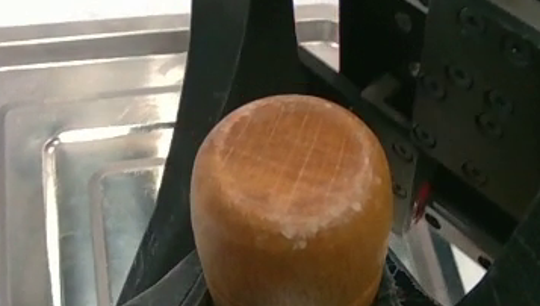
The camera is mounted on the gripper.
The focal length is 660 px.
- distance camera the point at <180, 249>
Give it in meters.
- 0.175 m
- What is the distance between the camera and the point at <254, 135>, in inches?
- 3.6 in
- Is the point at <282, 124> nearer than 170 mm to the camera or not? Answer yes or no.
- Yes
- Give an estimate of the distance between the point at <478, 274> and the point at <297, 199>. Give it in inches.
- 10.8 in
